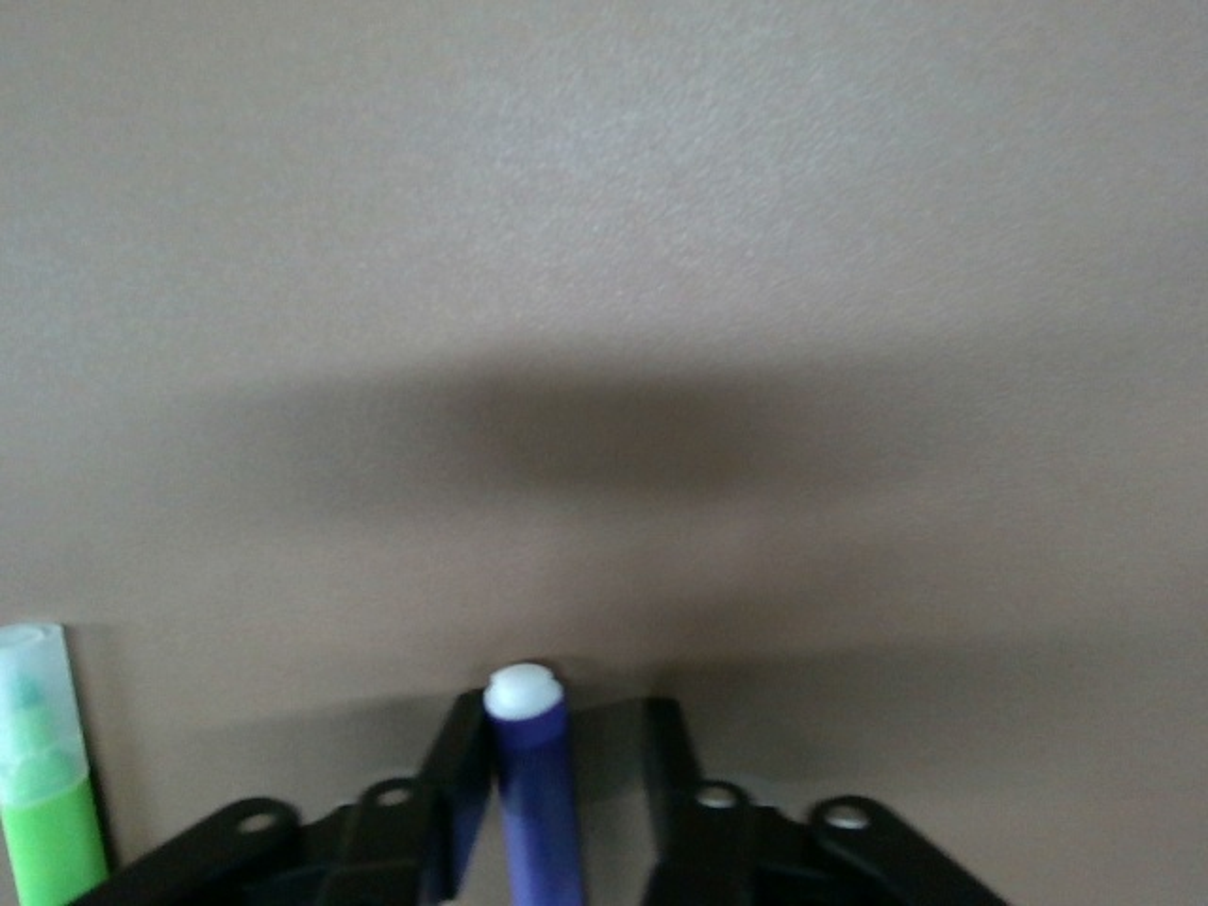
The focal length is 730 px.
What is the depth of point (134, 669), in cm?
15.8
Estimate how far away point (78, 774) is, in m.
0.16
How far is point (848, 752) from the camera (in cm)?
15.2
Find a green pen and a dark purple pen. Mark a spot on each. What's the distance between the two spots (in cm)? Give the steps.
Green pen: pixel (42, 774), depth ~ 15.8 cm
Dark purple pen: pixel (535, 774), depth ~ 14.1 cm
Gap across the image ~ 10.9 cm
Depth gap = 15.8 - 14.1 = 1.7 cm
Total distance = sqrt(gap across the image**2 + depth gap**2) = sqrt(10.9**2 + 1.7**2) = 11.0 cm
